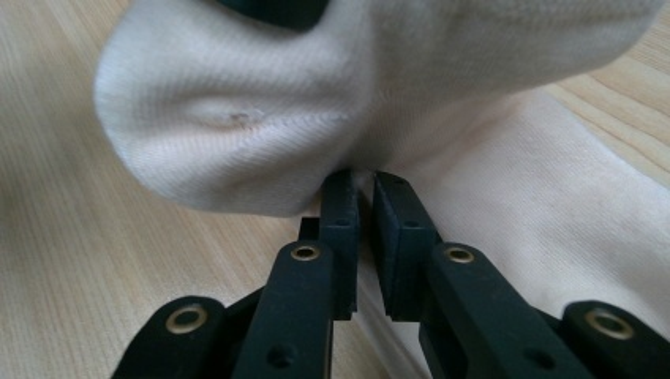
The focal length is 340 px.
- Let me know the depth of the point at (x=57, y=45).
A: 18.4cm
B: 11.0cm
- A
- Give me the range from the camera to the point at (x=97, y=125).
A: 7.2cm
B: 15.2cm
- B
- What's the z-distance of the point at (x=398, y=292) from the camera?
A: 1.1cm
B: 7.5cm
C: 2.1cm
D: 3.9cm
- B
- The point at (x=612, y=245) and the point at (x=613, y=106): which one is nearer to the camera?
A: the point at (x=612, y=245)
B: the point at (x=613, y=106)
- A
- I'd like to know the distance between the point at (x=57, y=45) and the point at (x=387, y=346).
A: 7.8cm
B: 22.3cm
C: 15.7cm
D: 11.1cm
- B
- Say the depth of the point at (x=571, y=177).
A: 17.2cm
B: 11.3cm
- B
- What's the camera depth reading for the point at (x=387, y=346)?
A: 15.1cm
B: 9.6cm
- B
